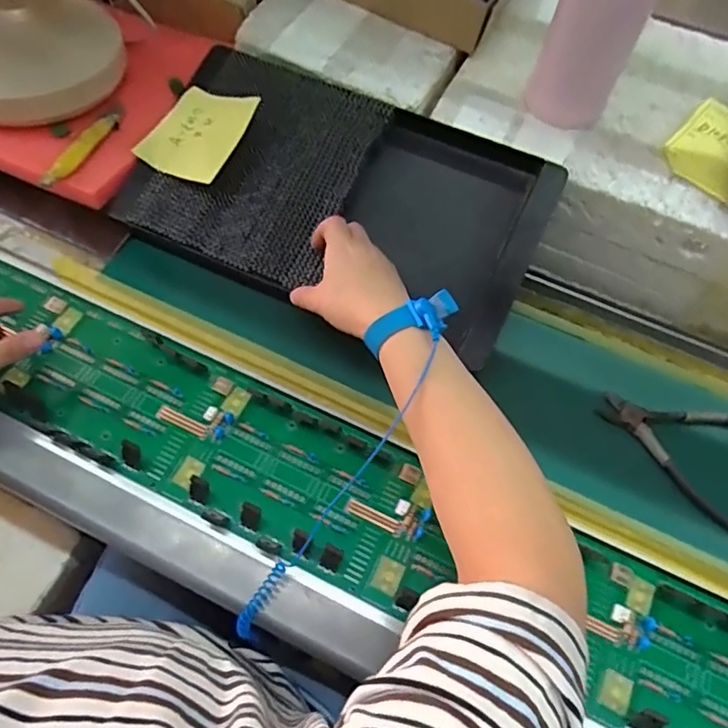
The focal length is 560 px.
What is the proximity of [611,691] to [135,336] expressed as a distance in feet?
1.550

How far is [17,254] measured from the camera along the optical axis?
51.8 centimetres

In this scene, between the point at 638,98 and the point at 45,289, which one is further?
the point at 638,98

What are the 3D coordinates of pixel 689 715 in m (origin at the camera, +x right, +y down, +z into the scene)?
(0.230, 0.250, 0.389)

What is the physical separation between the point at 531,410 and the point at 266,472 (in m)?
0.241

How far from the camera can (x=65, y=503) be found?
0.421 meters

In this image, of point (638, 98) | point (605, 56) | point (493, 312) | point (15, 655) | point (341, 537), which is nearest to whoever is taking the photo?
point (15, 655)

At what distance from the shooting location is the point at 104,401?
1.538ft

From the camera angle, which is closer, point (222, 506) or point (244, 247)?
point (222, 506)

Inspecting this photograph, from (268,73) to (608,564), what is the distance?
21.36 inches

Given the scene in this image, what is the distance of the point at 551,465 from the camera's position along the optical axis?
0.506 m

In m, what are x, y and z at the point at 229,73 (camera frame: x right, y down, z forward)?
(-0.131, -0.279, 0.554)

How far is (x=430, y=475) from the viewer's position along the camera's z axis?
375 mm

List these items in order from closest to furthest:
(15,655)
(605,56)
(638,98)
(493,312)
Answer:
1. (15,655)
2. (493,312)
3. (605,56)
4. (638,98)

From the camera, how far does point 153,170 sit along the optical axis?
1.738 ft

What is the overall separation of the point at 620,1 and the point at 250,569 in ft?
1.868

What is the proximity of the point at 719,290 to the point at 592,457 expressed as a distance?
0.778ft

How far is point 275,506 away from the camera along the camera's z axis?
0.435m

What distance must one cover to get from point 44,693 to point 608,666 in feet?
1.198

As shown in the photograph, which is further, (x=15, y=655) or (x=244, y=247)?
(x=244, y=247)

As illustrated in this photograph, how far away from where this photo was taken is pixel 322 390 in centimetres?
48.0

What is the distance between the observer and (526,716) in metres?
0.233

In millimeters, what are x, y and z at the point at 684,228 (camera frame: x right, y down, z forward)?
(301, -126, 548)
